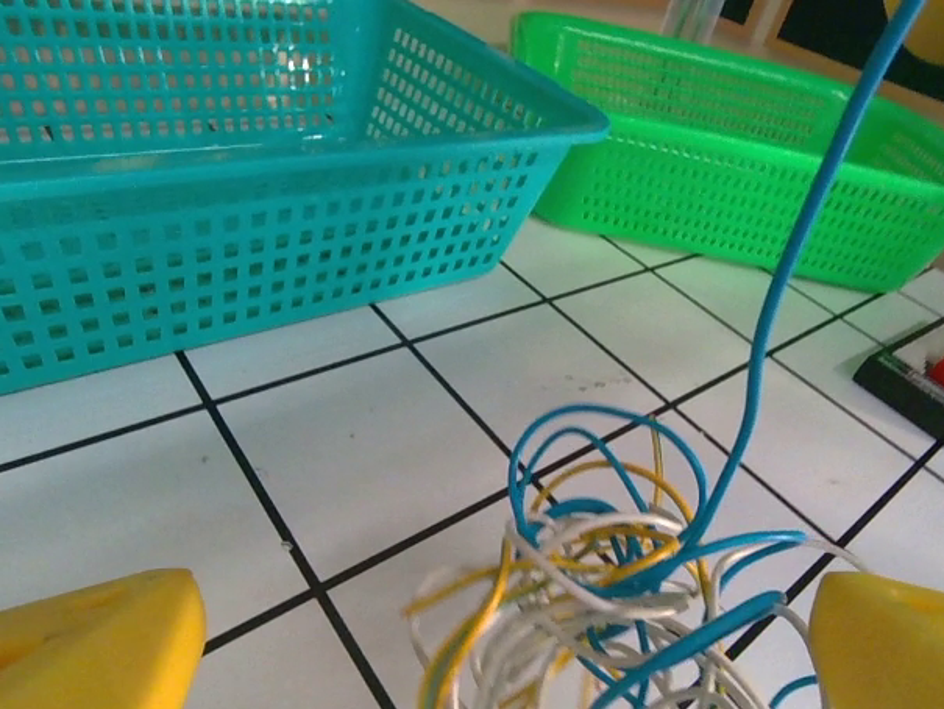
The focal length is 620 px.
Input: Pushing the green basket at (706, 167) leftward: does that bring it nearer the image centre?
Output: yes
Input: Turn this picture through a half turn: is the teal basket at (223, 171) then on the left or right of it?
Output: right
